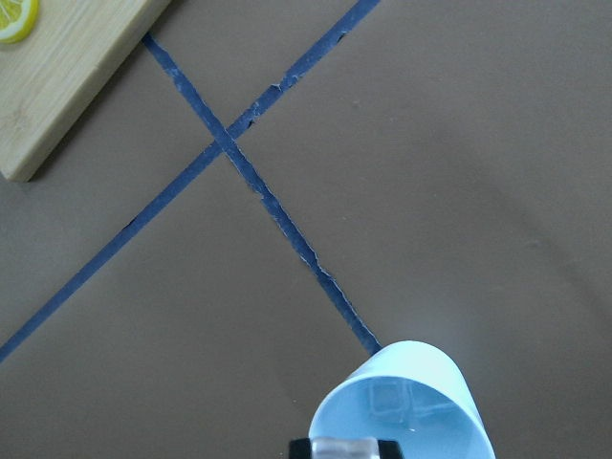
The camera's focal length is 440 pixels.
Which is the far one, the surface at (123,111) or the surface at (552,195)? surface at (123,111)
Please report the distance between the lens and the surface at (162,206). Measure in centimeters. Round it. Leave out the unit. 31
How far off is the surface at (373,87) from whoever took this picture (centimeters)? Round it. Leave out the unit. 26
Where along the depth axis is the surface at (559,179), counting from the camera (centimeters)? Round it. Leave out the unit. 23
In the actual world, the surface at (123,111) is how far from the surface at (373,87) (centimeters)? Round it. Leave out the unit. 18
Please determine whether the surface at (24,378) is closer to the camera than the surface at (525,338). no
